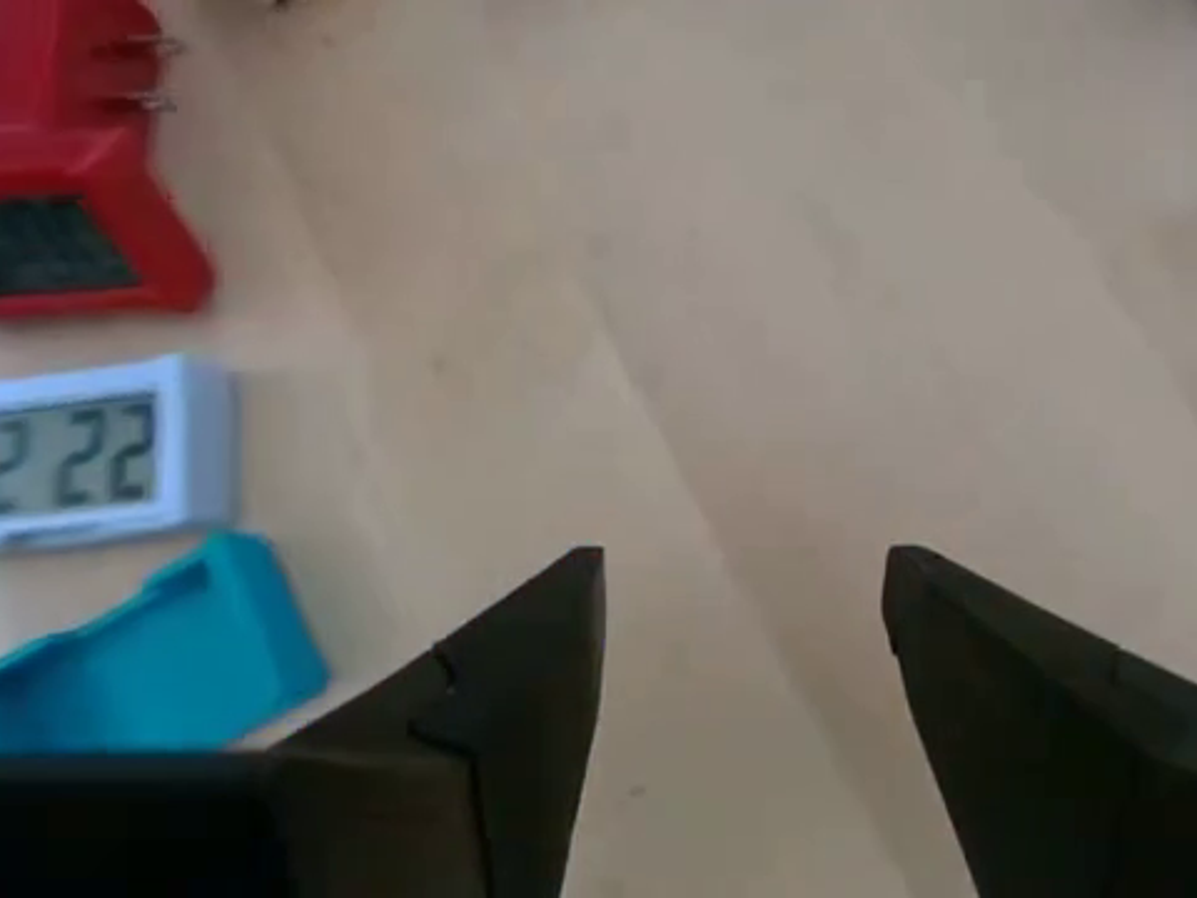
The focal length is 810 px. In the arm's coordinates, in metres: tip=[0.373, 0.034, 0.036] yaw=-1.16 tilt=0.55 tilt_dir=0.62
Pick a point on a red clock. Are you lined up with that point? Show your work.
Red clock: at (38, 225)
Spot straight below the gripper: (768, 583)
Error right in the picture: about -0.142 m
Error up in the picture: about 0.070 m
Picture right, in the arm's axes = (cos(yaw), sin(yaw)) = (cos(-1.16), sin(-1.16)) = (0.399, -0.917)
Picture up, in the arm's axes = (-sin(yaw), cos(yaw)) = (0.917, 0.399)
Move = error right * picture right + error up * picture up = -0.142 * (0.399, -0.917) + 0.070 * (0.917, 0.399) = (0.008, 0.158) m
Goal = tip + move = (0.373, 0.034) + (0.008, 0.158) = (0.381, 0.192) m
Distance to move = sqrt(0.008^2 + 0.158^2) = 0.158 m
Lined up (within 0.02 m)? 0.158 >= 0.02, so no
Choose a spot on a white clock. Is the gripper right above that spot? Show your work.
White clock: at (58, 460)
Spot straight below the gripper: (768, 583)
Error right in the picture: about -0.141 m
Error up in the picture: about 0.024 m
Picture right, in the arm's axes = (cos(yaw), sin(yaw)) = (cos(-1.16), sin(-1.16)) = (0.399, -0.917)
Picture up, in the arm's axes = (-sin(yaw), cos(yaw)) = (0.917, 0.399)
Move = error right * picture right + error up * picture up = -0.141 * (0.399, -0.917) + 0.024 * (0.917, 0.399) = (-0.034, 0.139) m
Goal = tip + move = (0.373, 0.034) + (-0.034, 0.139) = (0.339, 0.173) m
Distance to move = sqrt((-0.034)^2 + 0.139^2) = 0.143 m
Lined up (within 0.02 m)? 0.143 >= 0.02, so no
